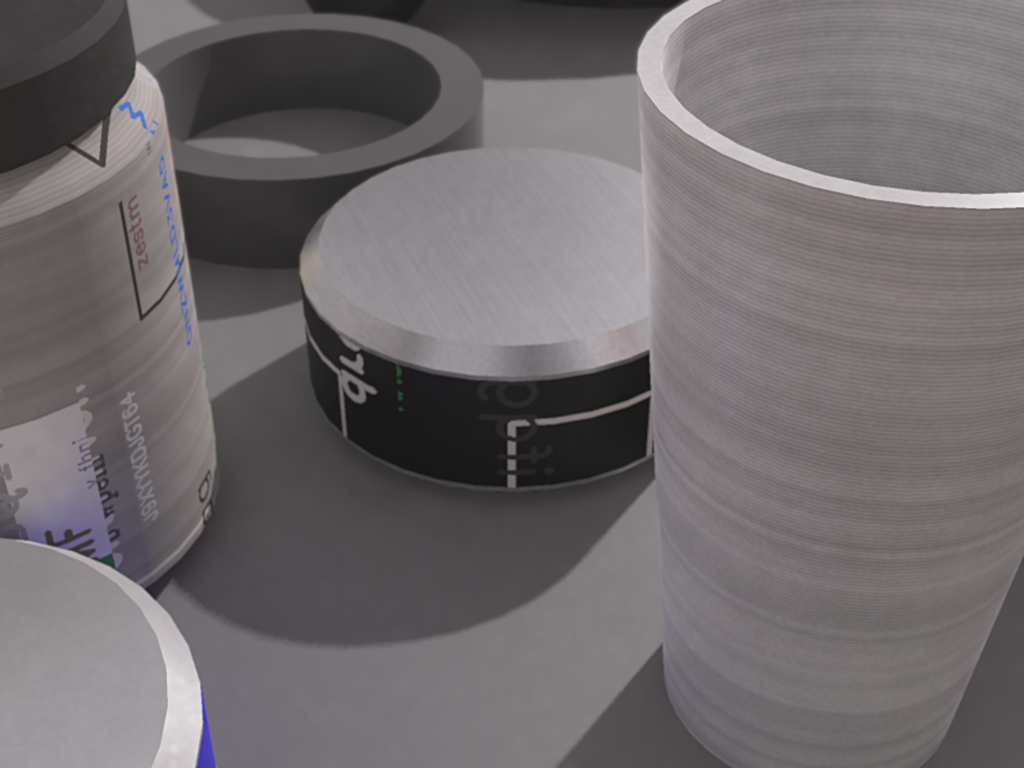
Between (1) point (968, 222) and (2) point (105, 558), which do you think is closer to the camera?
(1) point (968, 222)

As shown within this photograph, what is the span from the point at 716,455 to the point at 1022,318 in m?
0.044

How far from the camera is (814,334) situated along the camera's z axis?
0.169 metres

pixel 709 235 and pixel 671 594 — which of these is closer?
pixel 709 235

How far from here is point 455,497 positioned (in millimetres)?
282

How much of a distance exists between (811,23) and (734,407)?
6.1 centimetres

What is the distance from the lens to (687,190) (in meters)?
0.171

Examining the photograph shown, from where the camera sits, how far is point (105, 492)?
0.778 ft

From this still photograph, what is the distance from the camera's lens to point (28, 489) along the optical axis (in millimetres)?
227

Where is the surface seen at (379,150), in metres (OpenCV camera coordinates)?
(-0.031, -0.055, 0.346)

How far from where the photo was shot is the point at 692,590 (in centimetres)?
21.4

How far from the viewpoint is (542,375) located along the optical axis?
10.31 inches

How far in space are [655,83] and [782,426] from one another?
1.76 inches

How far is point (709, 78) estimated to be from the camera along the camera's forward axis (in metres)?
0.202

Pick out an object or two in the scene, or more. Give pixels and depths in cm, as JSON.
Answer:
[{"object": "can", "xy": [485, 319], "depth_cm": 26.9}]

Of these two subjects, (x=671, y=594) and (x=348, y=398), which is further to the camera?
(x=348, y=398)

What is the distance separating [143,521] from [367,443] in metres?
0.052

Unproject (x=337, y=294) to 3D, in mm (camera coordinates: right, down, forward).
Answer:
(-33, -17, 277)
